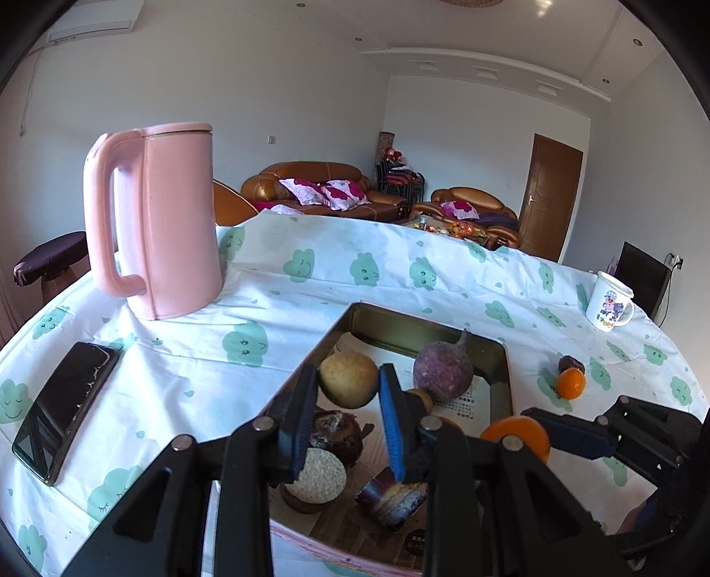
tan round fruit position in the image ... x=349, y=380
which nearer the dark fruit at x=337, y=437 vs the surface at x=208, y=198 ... dark fruit at x=337, y=437
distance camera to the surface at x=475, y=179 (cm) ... 366.3
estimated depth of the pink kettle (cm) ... 23.0
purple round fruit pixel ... x=443, y=371
